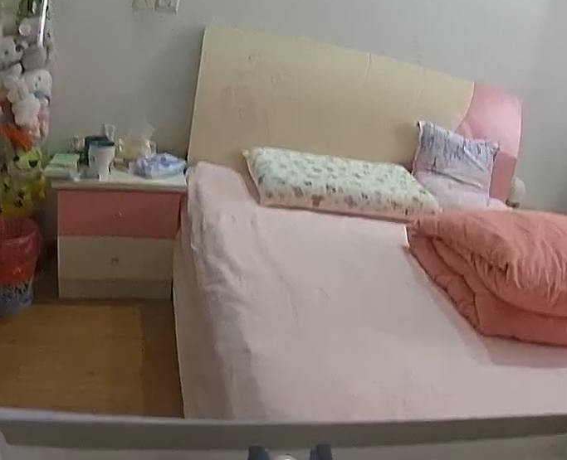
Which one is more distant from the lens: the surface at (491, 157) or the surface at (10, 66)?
Out of the surface at (491, 157) and the surface at (10, 66), the one further from the camera is the surface at (491, 157).
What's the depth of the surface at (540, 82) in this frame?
The surface at (540, 82) lies at roughly 2.30 meters from the camera.
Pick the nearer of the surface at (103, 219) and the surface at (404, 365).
In the depth comparison of the surface at (103, 219) and the surface at (404, 365), the closer one is the surface at (404, 365).
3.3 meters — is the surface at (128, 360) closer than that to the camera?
Yes
